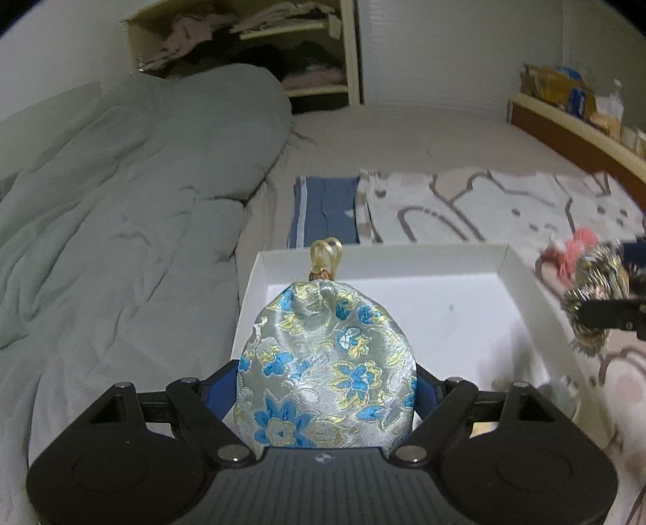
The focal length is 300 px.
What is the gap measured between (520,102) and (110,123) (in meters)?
1.333

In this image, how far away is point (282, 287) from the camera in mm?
364

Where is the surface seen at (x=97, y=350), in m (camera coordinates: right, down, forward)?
(-0.196, 0.048, 0.206)

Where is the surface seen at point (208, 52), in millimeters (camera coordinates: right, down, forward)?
(-404, -855, 745)

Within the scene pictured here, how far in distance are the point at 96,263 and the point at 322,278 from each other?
29.0 cm

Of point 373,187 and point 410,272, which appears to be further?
point 373,187

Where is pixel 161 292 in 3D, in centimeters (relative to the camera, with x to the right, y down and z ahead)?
(-16.4, -0.3, 27.6)

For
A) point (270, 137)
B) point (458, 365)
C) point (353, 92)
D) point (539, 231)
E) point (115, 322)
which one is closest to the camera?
point (115, 322)

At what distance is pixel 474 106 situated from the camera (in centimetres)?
93.2

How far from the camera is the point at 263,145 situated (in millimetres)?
619

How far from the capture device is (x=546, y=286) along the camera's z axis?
332 mm

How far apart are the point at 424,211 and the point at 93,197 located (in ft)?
1.717

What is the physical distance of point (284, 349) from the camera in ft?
0.415

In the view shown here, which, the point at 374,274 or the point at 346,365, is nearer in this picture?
the point at 346,365

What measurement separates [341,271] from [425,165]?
16.33 inches

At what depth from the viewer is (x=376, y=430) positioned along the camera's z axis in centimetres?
10.6

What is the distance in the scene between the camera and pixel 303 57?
3.139 feet

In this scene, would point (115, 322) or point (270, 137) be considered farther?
point (270, 137)

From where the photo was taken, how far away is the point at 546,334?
0.846ft

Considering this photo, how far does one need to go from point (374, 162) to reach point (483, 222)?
0.297 meters

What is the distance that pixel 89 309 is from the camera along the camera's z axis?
9.34 inches

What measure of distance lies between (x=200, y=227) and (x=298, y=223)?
0.547ft

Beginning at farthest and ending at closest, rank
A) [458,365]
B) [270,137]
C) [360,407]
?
[270,137] > [458,365] > [360,407]
